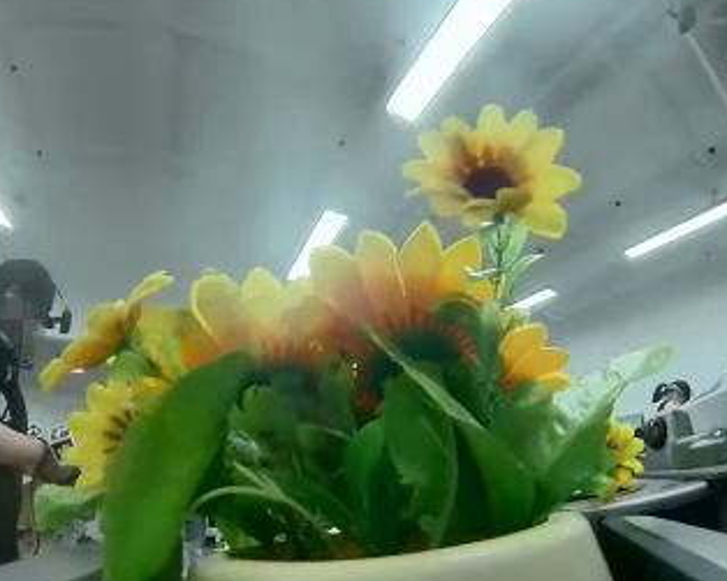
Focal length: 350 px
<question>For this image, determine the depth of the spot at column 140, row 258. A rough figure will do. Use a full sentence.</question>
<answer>By my estimate, the spot at column 140, row 258 is 411cm from the camera.</answer>
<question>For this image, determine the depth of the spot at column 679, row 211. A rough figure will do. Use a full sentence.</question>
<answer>By my estimate, the spot at column 679, row 211 is 283cm from the camera.</answer>
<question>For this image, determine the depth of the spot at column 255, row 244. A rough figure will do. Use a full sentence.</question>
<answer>By my estimate, the spot at column 255, row 244 is 419cm from the camera.</answer>
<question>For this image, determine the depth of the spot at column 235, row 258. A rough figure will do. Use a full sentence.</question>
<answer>By my estimate, the spot at column 235, row 258 is 434cm from the camera.</answer>
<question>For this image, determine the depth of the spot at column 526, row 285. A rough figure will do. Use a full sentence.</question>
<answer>By my estimate, the spot at column 526, row 285 is 443cm from the camera.</answer>
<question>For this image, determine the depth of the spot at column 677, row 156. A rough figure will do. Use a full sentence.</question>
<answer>By my estimate, the spot at column 677, row 156 is 236cm from the camera.</answer>
